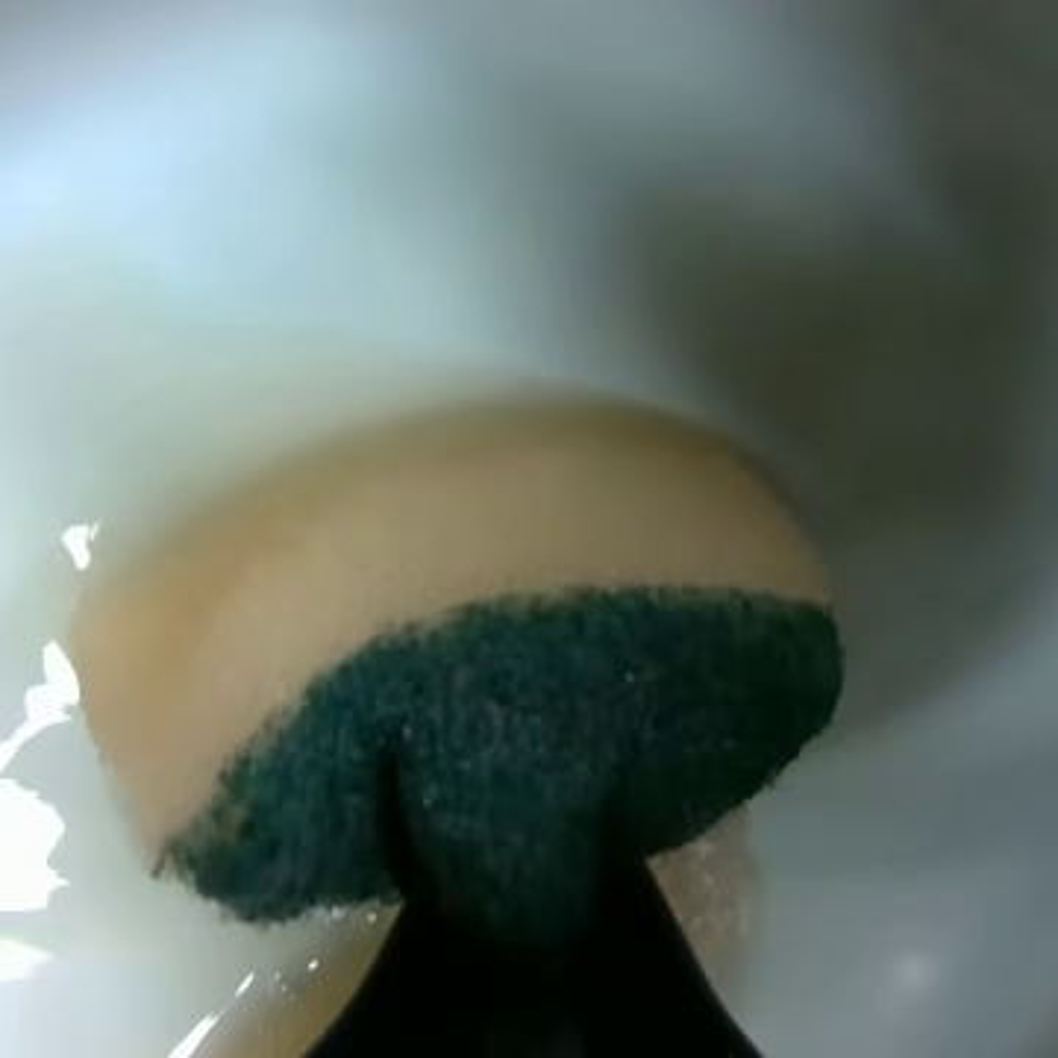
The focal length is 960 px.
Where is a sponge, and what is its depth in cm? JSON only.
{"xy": [465, 662], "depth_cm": 8.2}
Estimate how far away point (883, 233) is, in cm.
8.4
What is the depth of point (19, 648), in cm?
8.3
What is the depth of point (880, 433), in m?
0.093
